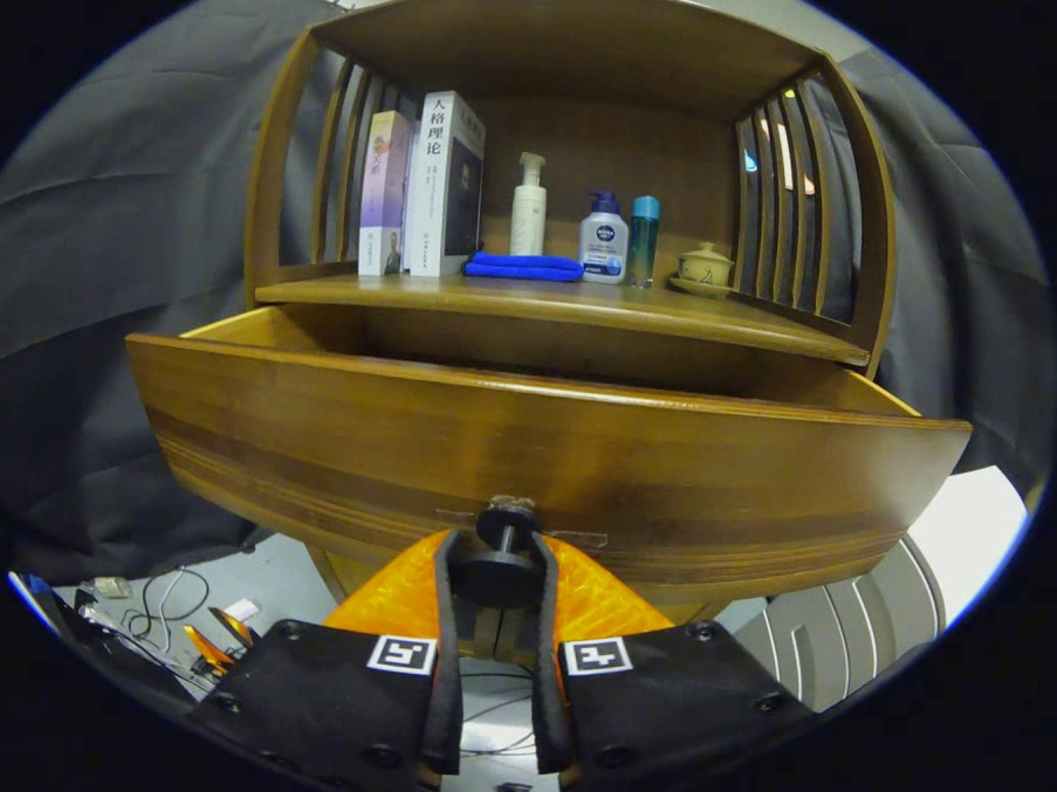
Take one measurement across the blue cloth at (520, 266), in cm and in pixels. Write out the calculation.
Actual span ≈ 13.4 cm
Edge pixels: (466, 264), (584, 270)
Span in the image = √((584 − 466)² + (270 − 264)²) = 118 px
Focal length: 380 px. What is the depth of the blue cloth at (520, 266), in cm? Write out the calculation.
Distance = focal length × actual span ÷ span in the image = 380 × 13.4 ÷ 118 = 43.2 cm
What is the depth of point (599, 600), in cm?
8.9
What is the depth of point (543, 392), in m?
0.125
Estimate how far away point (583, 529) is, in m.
0.144
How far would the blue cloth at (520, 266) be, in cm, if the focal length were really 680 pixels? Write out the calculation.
Distance = focal length × actual span ÷ span in the image = 680 × 13.4 ÷ 118 = 77.2 cm
